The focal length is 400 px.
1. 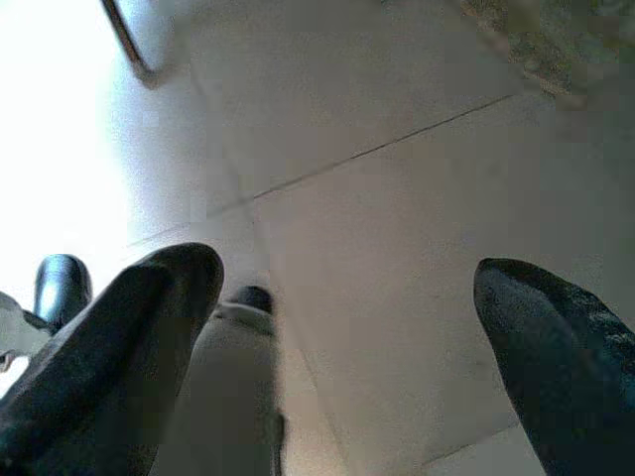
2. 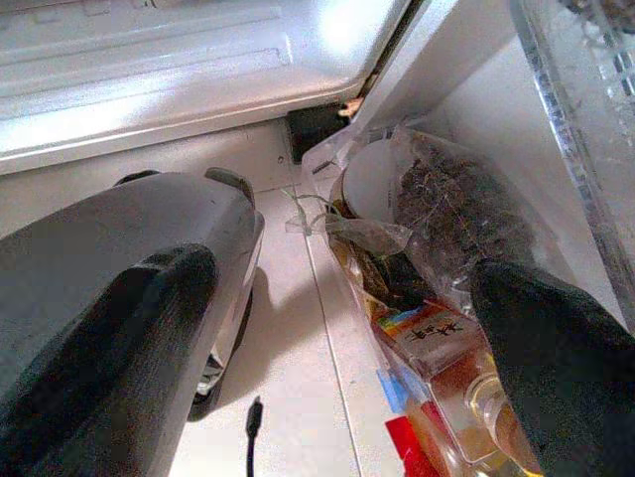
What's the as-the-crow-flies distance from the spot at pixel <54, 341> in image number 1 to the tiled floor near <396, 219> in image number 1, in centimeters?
59.7 cm

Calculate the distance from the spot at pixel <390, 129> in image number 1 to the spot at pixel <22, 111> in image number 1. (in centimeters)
57.6 cm

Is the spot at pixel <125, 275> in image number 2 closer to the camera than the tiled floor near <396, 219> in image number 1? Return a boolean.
True

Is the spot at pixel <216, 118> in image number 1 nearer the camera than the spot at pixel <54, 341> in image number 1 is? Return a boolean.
False

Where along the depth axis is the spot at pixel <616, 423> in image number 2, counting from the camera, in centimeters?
6.0 cm

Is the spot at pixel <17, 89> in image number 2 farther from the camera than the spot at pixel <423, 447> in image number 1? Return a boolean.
False

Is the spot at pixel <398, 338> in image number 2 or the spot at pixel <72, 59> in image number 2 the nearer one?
The spot at pixel <398, 338> in image number 2

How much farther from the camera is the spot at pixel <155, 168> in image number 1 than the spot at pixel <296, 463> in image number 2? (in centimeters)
9.6 cm

